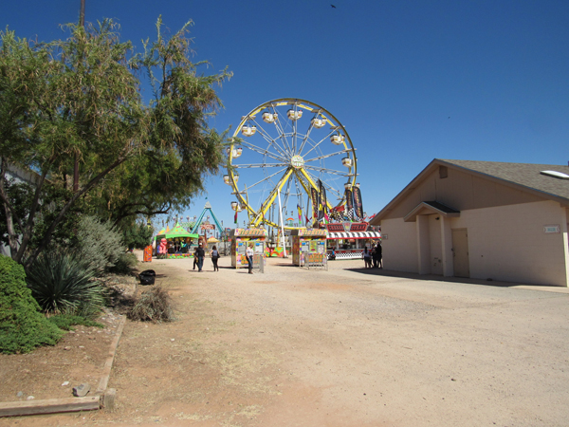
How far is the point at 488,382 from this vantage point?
4.47 meters

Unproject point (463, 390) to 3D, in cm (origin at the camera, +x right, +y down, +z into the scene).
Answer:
(200, 198, 426)

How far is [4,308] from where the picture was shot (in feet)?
16.9

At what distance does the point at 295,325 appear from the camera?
24.7 feet

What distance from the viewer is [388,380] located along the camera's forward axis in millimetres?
4594

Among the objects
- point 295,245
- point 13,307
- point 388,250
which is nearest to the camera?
point 13,307

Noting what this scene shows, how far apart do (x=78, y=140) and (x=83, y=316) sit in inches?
128

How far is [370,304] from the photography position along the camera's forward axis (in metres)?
9.94

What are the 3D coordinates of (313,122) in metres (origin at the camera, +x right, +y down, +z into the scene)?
(2.75, -8.62, 36.16)

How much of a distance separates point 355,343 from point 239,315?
3.21m

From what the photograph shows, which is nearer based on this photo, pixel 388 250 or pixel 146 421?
pixel 146 421

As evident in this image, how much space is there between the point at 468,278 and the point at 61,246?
48.9 ft

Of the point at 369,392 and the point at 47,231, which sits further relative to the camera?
the point at 47,231

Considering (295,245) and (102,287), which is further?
(295,245)

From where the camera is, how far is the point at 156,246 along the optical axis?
156 feet

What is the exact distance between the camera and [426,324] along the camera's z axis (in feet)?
24.4

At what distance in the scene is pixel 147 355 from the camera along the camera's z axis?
5609mm

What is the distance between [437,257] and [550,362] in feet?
43.4

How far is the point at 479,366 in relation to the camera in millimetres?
5016

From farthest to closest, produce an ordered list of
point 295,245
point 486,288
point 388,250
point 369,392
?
point 295,245, point 388,250, point 486,288, point 369,392

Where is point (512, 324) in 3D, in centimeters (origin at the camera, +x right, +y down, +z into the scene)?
(445, 215, 740)

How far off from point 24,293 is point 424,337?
6341 millimetres

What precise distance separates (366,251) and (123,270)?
13.4m
